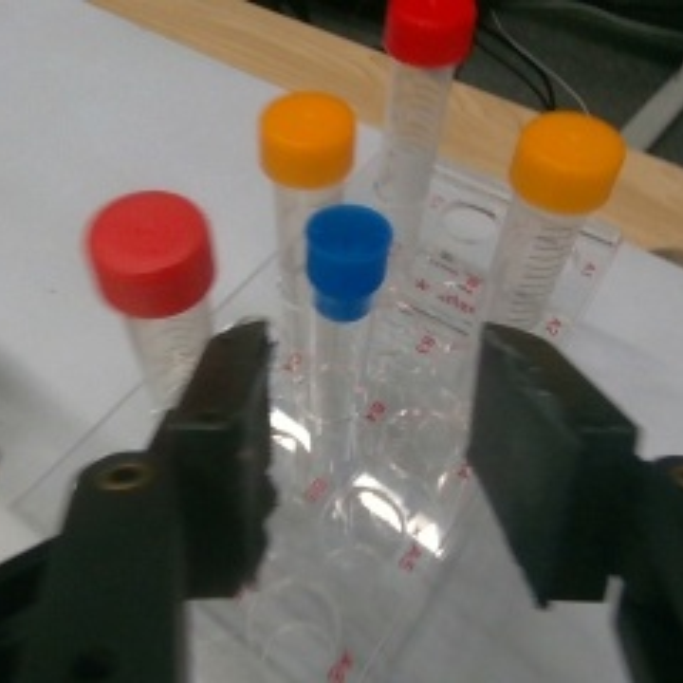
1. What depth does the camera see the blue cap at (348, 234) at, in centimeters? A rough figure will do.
around 11 cm
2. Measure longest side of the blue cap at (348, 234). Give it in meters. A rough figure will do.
around 0.02 m
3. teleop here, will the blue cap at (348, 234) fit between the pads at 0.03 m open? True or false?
true
